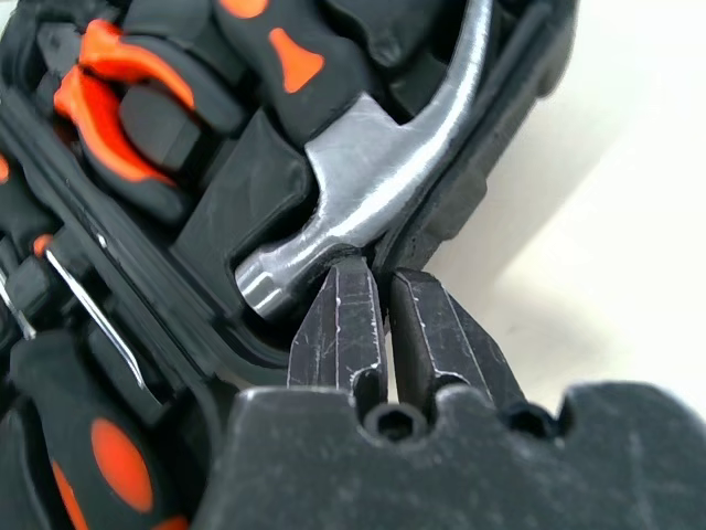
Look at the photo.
Query: Estimate depth: the spot at pixel (x=248, y=61).
Result: 13.5 cm
Query: Give me the range from the camera to the spot at pixel (x=680, y=22).
Result: 13.2 cm
Query: The spot at pixel (x=680, y=22) is how far from the spot at pixel (x=633, y=268)?
Result: 7.9 cm
Query: closest to cam between the spot at pixel (x=370, y=199) and the spot at pixel (x=201, y=463)?
Result: The spot at pixel (x=370, y=199)
